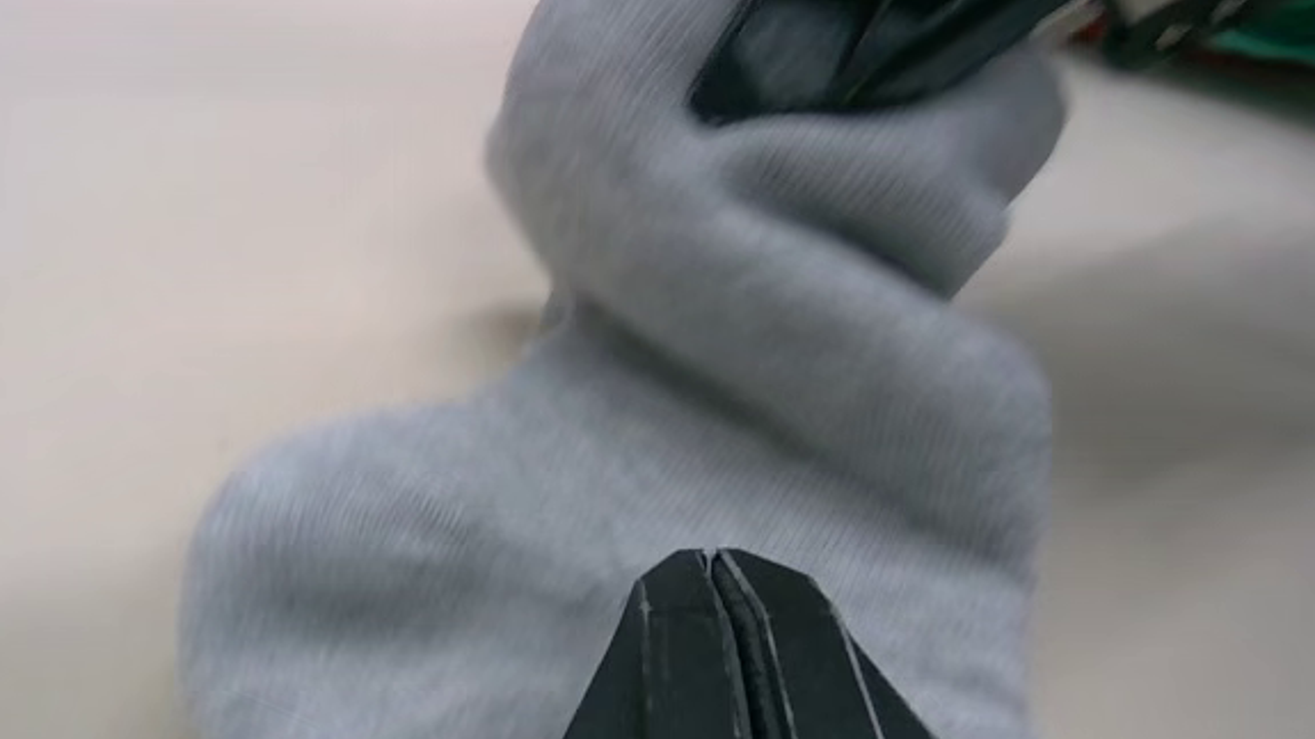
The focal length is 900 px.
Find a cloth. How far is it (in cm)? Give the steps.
Location: (758, 376)
Edges: (208, 513), (1047, 496)
Span in pixels = √((1047 − 208)² + (513 − 496)²) = 839 px
True span ≈ 10.2 cm
Distance from the camera = focal length × true span / span in pixels = 900 × 10.2 / 839 = 10.9 cm
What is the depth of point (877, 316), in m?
0.115
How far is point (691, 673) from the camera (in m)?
0.069
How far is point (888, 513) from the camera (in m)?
0.118
